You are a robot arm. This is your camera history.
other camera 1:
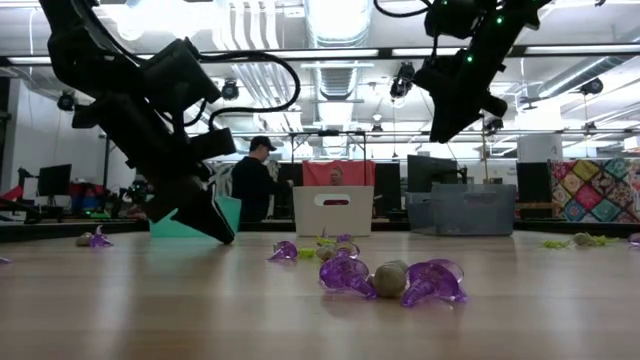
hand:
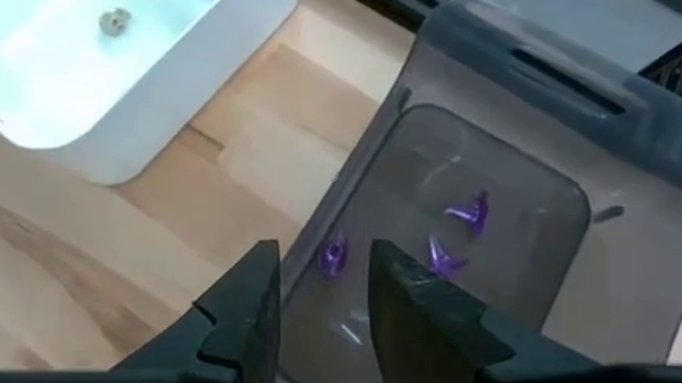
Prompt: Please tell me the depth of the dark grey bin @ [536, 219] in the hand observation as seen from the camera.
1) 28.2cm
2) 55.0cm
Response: 1)

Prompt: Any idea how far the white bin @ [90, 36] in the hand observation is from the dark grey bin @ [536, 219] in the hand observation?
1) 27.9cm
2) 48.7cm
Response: 1)

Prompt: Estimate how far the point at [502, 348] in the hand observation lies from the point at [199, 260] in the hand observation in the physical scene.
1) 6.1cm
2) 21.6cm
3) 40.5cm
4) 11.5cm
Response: 2)

